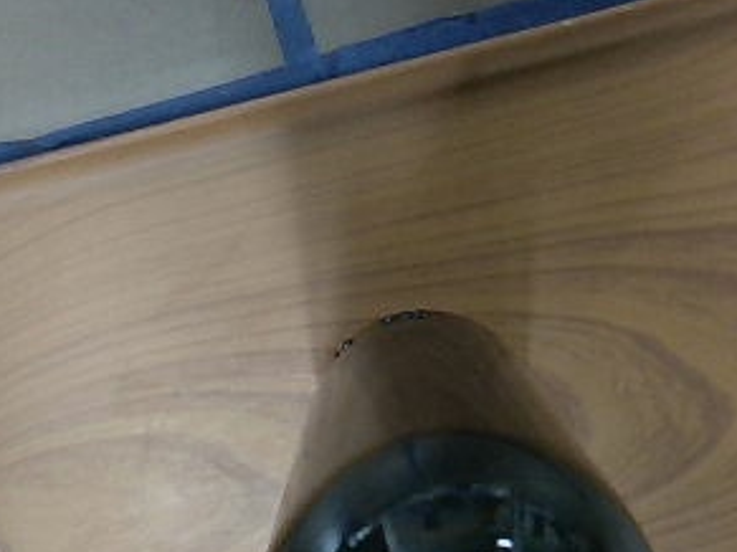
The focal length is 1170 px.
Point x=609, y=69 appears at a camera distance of 35.4 centimeters.
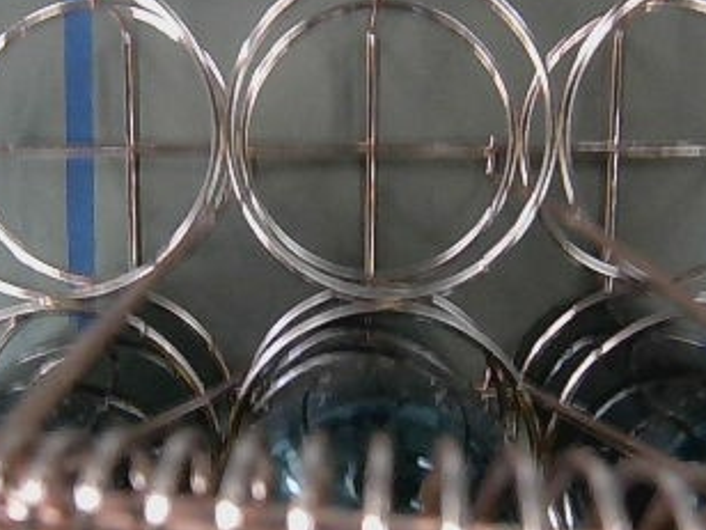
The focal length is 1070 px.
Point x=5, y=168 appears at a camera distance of 38.9 centimeters.
